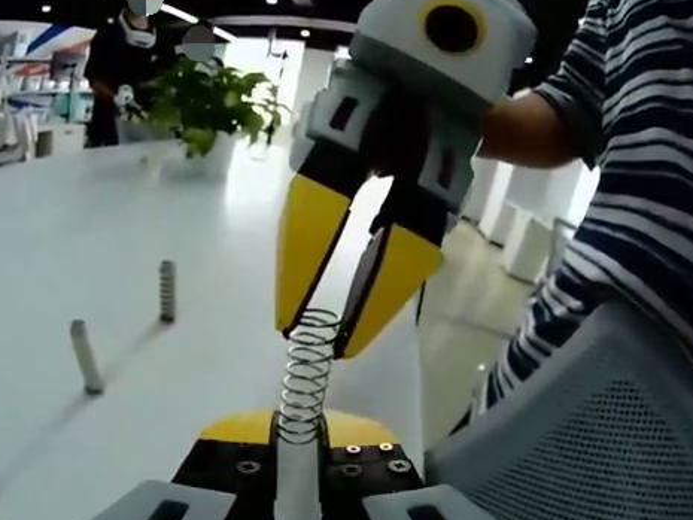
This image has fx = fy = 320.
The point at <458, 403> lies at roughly 150.5 centimeters from the camera.
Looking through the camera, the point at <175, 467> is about 13.0 centimeters away.
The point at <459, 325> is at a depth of 228.9 centimeters.
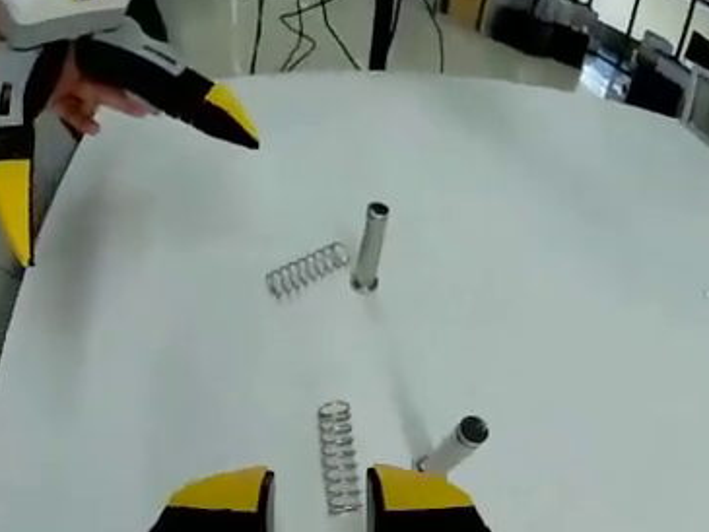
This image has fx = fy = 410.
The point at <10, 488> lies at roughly 12.6 centimeters from the camera.
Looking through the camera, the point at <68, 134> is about 34.1 centimeters away.
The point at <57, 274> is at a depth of 22.5 centimeters.
